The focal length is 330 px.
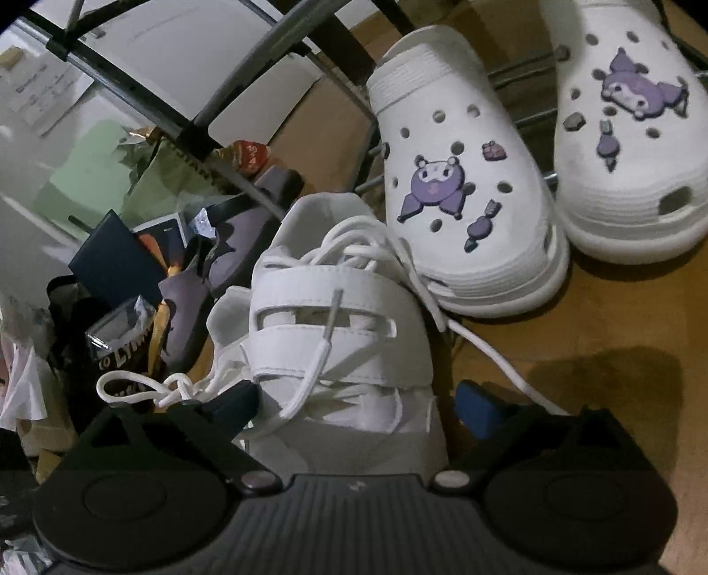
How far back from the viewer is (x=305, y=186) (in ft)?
1.67

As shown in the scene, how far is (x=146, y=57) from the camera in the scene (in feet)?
2.54

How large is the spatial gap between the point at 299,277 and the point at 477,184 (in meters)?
0.10

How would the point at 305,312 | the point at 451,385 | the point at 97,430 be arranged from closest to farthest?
the point at 97,430, the point at 305,312, the point at 451,385

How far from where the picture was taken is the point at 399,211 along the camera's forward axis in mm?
183

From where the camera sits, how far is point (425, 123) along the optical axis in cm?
16.7

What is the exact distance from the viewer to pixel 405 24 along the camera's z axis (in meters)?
0.52

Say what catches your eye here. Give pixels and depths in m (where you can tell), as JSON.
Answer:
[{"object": "white clogs", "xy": [465, 176], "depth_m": 0.154}, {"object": "floor", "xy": [575, 345]}, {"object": "strapped white sneaker", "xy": [340, 319]}, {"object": "red packet", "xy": [252, 155], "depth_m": 0.891}, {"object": "navy box", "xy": [115, 265], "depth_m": 0.578}, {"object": "loose laces", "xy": [313, 368]}]

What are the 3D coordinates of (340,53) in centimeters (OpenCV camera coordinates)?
(-1.9, -30.7, 32.5)

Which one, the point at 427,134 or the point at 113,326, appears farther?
the point at 113,326

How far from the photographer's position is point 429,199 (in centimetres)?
16.6

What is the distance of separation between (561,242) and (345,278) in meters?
0.11

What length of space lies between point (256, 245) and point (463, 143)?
343mm

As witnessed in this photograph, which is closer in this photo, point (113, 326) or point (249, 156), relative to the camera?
point (113, 326)

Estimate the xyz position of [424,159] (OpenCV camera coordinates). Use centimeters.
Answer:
(3.8, -7.9, 17.0)

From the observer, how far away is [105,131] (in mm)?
727

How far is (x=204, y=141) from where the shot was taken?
0.741 feet
